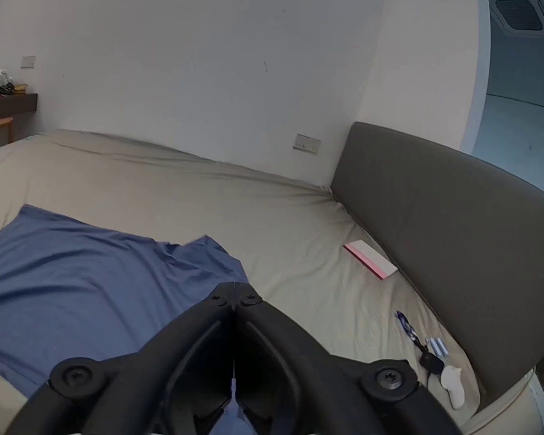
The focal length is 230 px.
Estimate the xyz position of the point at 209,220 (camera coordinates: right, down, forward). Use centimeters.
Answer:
(-20.9, 1.1, 74.3)

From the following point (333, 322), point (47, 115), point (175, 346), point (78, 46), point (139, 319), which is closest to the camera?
point (175, 346)

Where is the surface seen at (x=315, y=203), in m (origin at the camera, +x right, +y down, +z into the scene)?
(0.237, -0.071, 1.224)

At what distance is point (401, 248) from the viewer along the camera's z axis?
844 millimetres

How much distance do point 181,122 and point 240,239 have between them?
929mm

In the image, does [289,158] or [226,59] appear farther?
[289,158]

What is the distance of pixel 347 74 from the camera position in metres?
1.227

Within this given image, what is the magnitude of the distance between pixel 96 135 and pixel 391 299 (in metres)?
1.739

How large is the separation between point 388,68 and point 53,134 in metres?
2.133

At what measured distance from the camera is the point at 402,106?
3.234 ft

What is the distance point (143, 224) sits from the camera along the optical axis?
0.593 m

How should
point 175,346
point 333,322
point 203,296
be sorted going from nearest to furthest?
point 175,346, point 203,296, point 333,322

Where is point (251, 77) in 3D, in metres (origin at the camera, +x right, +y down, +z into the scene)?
(-0.101, -0.816, 1.153)

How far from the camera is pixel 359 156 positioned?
48.37 inches

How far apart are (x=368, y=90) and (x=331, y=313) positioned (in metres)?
1.371

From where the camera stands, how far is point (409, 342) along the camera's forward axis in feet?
1.626

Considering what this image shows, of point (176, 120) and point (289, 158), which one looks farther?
point (289, 158)

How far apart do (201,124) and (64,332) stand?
1.264 metres

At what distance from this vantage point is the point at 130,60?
0.948 m

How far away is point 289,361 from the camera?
62 millimetres

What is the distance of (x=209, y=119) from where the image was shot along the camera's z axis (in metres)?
1.233

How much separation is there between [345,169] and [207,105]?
933mm
